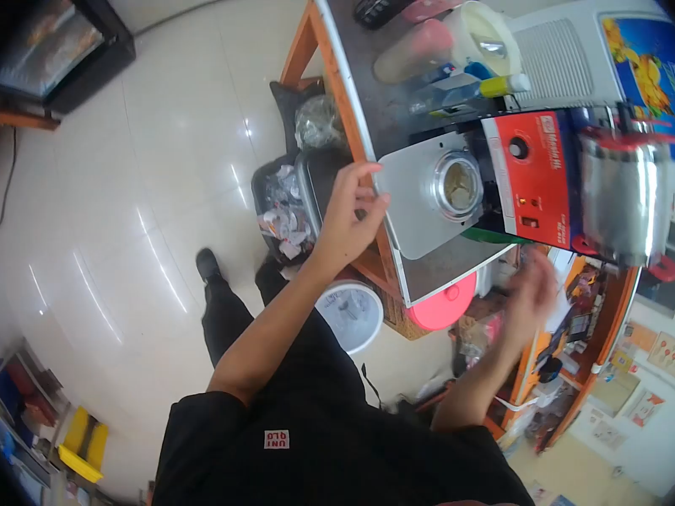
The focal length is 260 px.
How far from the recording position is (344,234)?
32.0 cm

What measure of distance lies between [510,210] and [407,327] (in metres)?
0.714

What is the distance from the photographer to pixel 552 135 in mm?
215

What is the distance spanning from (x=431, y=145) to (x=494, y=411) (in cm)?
227.0

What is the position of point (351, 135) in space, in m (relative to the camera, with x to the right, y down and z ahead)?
(0.028, -0.251, 0.512)

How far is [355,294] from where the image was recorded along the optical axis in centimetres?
113.6

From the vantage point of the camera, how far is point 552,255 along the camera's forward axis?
825 mm

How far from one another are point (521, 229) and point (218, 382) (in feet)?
1.663

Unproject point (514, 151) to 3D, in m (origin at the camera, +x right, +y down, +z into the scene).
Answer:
(0.239, -0.141, 0.274)

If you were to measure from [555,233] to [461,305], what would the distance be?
0.748 meters

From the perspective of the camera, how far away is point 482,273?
1528 mm

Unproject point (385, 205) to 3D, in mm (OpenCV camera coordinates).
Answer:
(63, -63, 334)

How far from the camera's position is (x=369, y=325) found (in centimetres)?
120.6

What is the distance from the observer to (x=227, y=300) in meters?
1.083

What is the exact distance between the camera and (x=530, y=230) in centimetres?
32.2

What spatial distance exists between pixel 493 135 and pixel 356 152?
0.294 meters

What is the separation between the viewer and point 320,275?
33.4 cm
